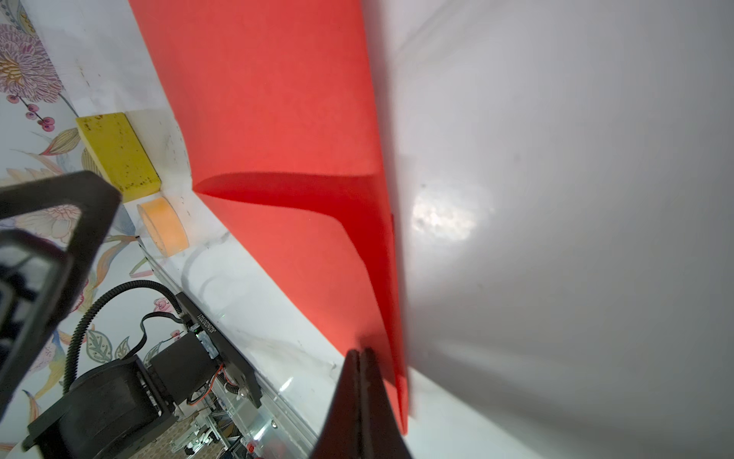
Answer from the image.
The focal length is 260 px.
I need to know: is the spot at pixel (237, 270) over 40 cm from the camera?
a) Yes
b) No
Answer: b
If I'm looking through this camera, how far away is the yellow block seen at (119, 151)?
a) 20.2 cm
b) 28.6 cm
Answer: a
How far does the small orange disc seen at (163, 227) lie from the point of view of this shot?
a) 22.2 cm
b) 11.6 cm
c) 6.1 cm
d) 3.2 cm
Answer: a
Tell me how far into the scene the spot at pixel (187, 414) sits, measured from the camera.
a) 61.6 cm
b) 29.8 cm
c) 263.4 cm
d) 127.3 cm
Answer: b
